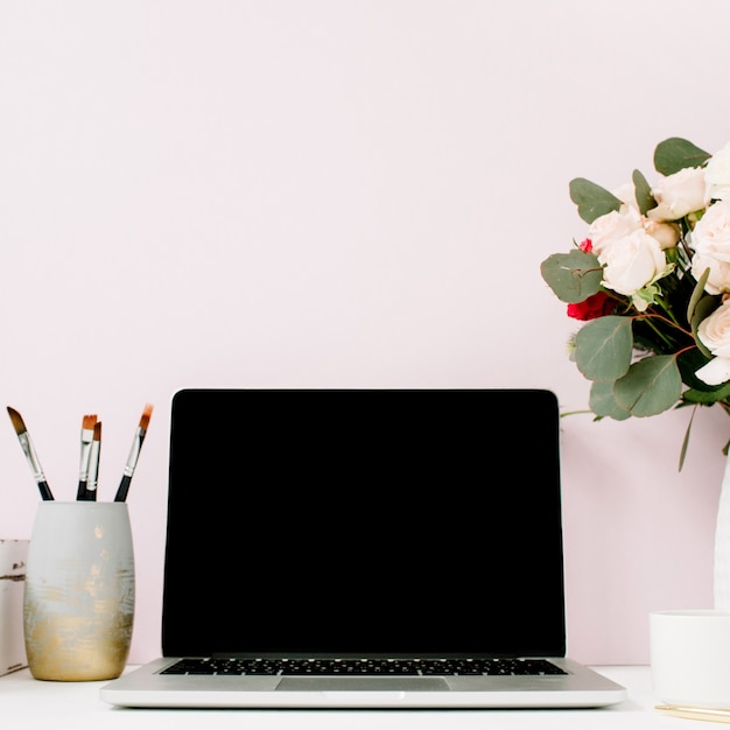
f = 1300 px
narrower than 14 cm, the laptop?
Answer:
No
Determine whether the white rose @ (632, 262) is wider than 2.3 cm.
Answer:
Yes
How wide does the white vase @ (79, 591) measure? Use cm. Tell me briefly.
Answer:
The width across the white vase @ (79, 591) works out to 7.6 cm.
